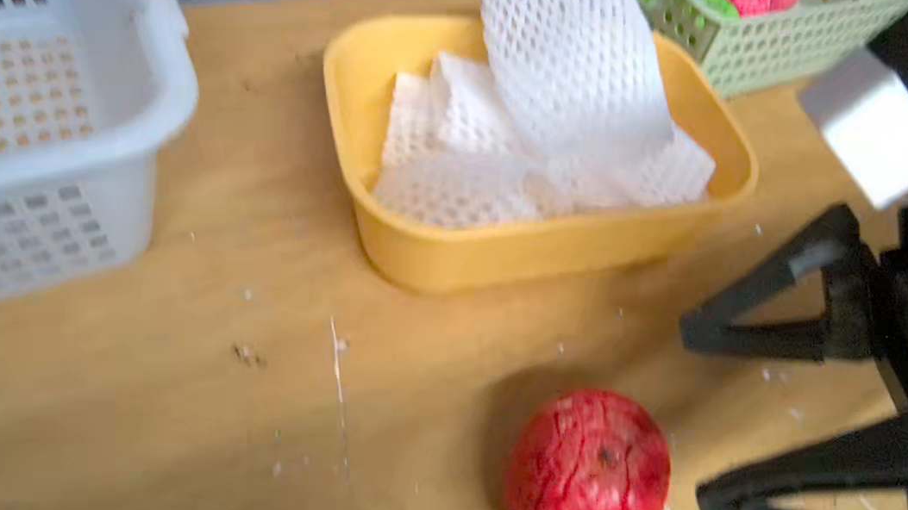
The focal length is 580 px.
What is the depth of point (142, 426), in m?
0.25
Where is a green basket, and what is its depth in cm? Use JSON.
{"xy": [793, 39], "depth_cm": 47.9}
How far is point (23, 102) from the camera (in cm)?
32.7
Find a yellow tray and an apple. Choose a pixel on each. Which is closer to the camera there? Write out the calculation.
Yellow tray: pixel (481, 256), depth ≈ 30.0 cm
Apple: pixel (587, 477), depth ≈ 22.6 cm
Depths: 22.6 < 30.0
Answer: apple
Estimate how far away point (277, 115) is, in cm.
37.5
